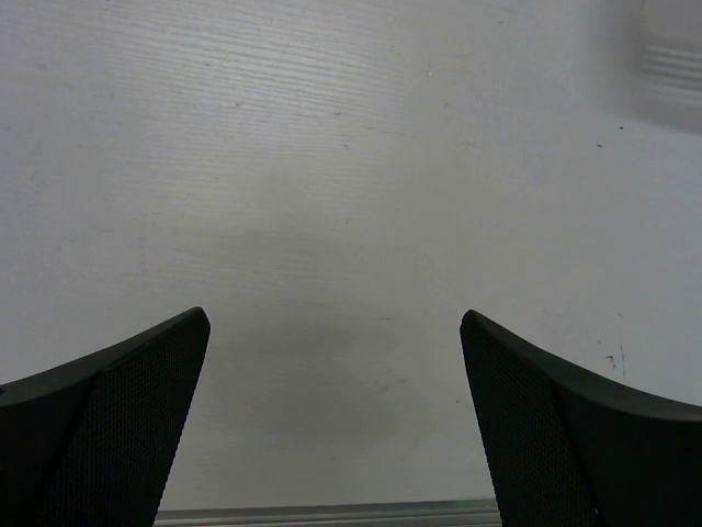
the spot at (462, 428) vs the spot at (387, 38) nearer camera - The spot at (387, 38)
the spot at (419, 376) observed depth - 13 inches
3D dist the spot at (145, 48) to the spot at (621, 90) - 13 inches
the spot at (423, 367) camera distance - 13 inches
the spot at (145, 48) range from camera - 10 inches
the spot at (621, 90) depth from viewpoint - 13 inches
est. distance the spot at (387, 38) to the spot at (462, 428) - 12 inches
